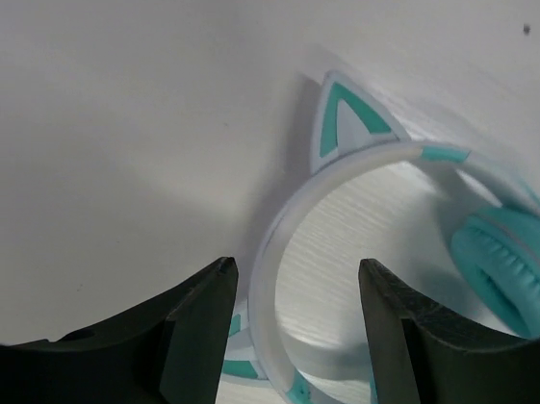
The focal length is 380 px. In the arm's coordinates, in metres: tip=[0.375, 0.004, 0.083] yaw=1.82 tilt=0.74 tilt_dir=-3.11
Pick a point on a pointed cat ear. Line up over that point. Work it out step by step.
Pointed cat ear: pixel (351, 121)
Going straight down, the gripper lands at: (282, 241)
Offset right in the image ≈ 0.036 m
Offset up in the image ≈ 0.059 m
Image right, in the arm's axes = (cos(yaw), sin(yaw)) = (cos(1.82), sin(1.82)) = (-0.247, 0.969)
Image up, in the arm's axes = (-sin(yaw), cos(yaw)) = (-0.969, -0.247)
Move = offset right * image right + offset up * image up = 0.036 * (-0.247, 0.969) + 0.059 * (-0.969, -0.247) = (-0.066, 0.020) m
New position = tip + move = (0.375, 0.004) + (-0.066, 0.020) = (0.309, 0.024) m
Length of the move = sqrt((-0.066)^2 + 0.020^2) = 0.069 m
Already lined up (within 0.02 m)? 0.069 >= 0.02, so no
